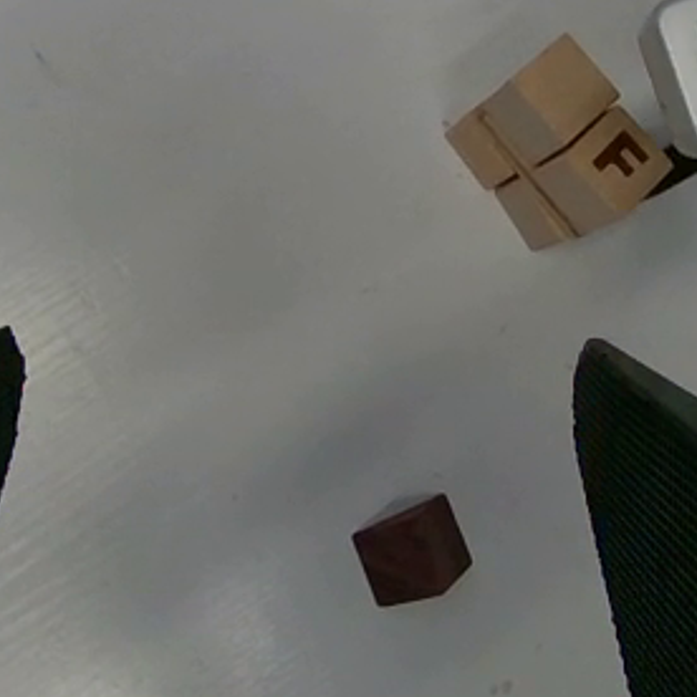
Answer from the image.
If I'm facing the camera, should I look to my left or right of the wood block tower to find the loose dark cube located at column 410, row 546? right
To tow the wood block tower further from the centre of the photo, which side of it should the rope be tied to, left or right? right
